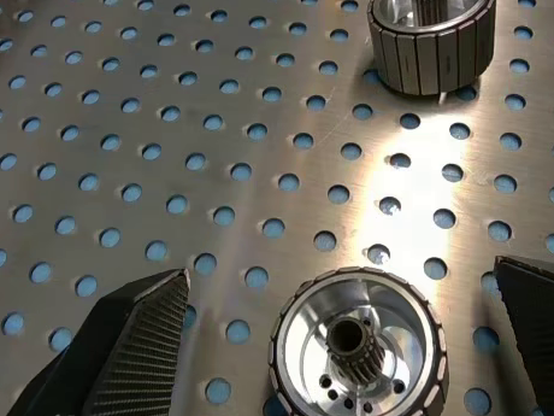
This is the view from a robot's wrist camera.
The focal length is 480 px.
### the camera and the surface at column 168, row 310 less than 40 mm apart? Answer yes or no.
No.

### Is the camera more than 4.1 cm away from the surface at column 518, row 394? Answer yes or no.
Yes.

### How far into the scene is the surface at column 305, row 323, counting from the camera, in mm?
I'd estimate 101 mm.

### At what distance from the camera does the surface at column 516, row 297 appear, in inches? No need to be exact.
Around 4 in.

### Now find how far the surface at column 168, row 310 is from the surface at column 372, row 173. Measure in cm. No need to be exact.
7 cm

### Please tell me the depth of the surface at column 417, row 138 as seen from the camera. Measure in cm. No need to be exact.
14 cm.

